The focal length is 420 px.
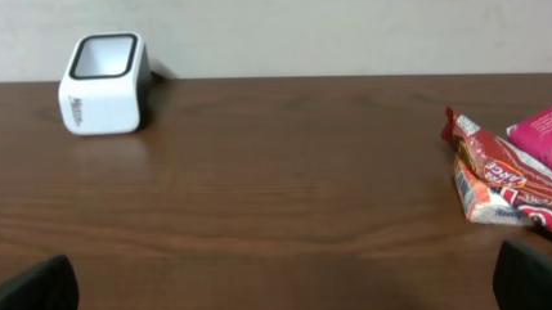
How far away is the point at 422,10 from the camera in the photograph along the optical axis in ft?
1.78

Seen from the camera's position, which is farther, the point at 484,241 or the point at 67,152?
the point at 67,152

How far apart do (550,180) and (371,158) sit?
158 millimetres

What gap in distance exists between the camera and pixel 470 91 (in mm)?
554

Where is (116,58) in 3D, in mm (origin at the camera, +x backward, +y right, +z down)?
(-482, -186, -113)

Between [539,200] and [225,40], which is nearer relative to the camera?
[539,200]

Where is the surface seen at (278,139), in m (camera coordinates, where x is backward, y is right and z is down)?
(-0.470, 0.003, -0.018)

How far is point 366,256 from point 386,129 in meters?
0.20

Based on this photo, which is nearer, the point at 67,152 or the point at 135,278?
the point at 135,278

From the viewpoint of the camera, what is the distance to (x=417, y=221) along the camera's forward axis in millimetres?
354

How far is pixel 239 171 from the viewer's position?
0.42 metres

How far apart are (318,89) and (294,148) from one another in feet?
0.51

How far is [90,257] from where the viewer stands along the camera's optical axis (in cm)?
33.3

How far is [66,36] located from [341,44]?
0.39m

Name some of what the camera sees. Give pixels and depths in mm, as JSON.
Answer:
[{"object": "orange-red wrapper", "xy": [530, 201], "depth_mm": 322}]

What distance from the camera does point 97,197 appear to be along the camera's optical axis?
0.40 metres

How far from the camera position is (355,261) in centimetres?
32.0

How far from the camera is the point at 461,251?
325 millimetres
